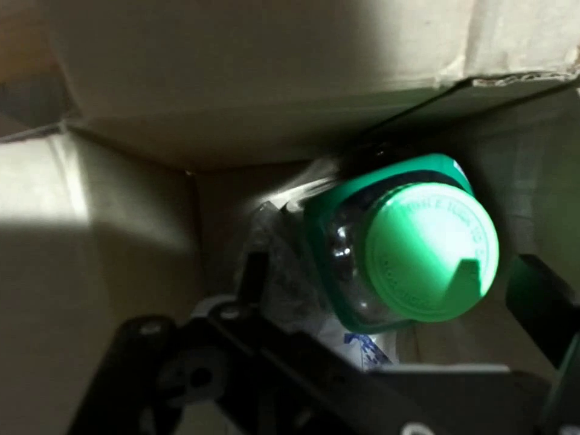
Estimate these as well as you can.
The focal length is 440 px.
Prompt: quick check: the point at (x=130, y=66) or the green lid at pixel (x=430, y=253) closer to cam?
Response: The point at (x=130, y=66)

Prompt: If you stretched a string from the container at pixel (x=401, y=244) straight to the point at (x=159, y=49), how long would it be in millimetres?
Response: 113 millimeters

Prompt: I'm trying to figure out how much farther back the container at pixel (x=401, y=244) is than the point at (x=180, y=23). Any idea in millimetres?
Response: 56 millimeters

